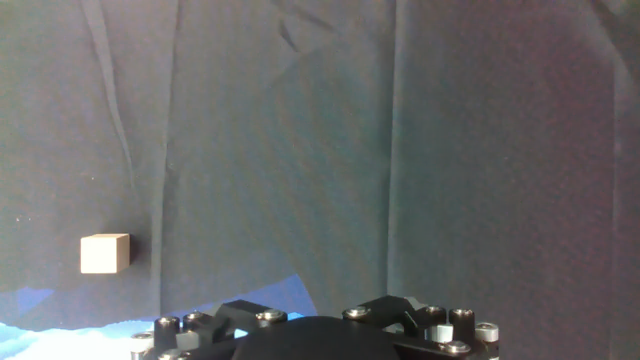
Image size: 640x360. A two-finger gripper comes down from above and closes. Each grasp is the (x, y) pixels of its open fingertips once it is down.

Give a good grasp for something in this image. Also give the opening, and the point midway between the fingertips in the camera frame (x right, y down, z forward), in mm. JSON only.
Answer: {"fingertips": [[71, 248], [150, 252]], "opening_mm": 69, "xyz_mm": [-188, 66, 402]}

